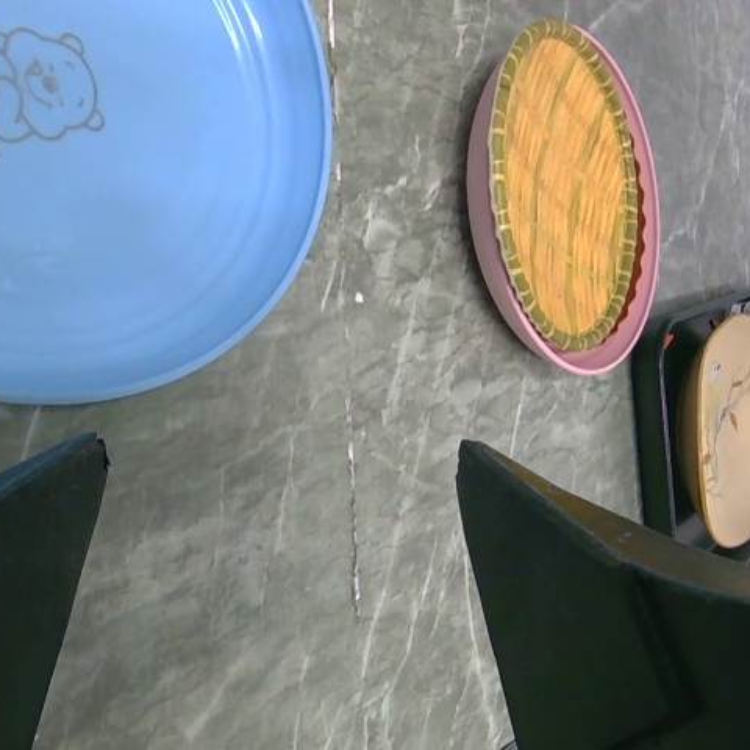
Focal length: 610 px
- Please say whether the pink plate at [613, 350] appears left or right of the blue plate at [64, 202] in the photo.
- right
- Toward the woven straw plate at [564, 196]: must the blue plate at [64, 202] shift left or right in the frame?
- right
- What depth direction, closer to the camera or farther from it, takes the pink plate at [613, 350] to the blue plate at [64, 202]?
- closer
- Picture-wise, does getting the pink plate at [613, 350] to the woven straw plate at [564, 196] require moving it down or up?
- up
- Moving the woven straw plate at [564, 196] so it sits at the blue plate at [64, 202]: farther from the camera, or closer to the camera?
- closer
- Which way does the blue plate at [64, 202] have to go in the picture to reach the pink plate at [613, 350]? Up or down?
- down
